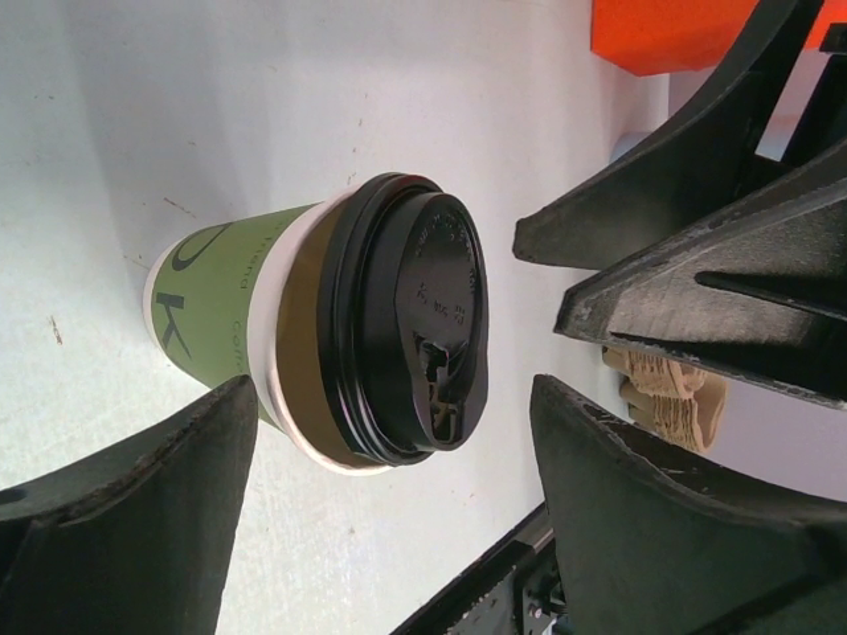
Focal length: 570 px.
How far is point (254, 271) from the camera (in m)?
0.157
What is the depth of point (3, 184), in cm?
18.9
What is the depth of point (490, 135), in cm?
38.5
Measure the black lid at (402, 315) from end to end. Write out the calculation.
Real size: about 7.9 cm
Edges: (402, 175), (402, 463)
Size in the image = 463 - 175 = 288 px
